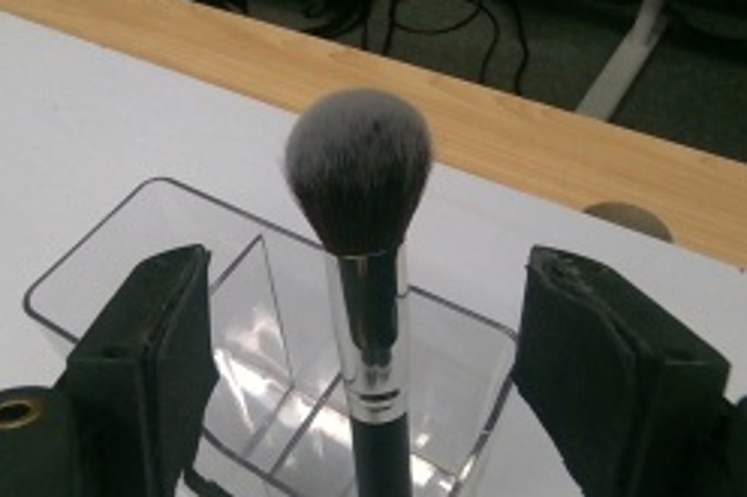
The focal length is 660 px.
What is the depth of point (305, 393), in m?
0.270
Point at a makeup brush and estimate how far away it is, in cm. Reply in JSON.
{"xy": [356, 146], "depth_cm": 14.1}
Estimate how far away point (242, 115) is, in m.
0.389
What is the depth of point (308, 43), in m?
0.465
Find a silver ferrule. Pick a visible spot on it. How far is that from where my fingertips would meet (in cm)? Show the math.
Where the fingertips would meet: at (366, 321), depth ≈ 11.2 cm
Silver ferrule: at (365, 275), depth ≈ 15.8 cm
Ahead = object depth - fingertip depth = 15.8 - 11.2 = 4.6 cm
Right of the fingertips ≈ 0.3 cm
Down from the fingertips ≈ -0.8 cm
Distance = sqrt(ahead^2 + right^2 + down^2) = sqrt(4.6^2 + 0.3^2 + (-0.8)^2) = 4.7 cm
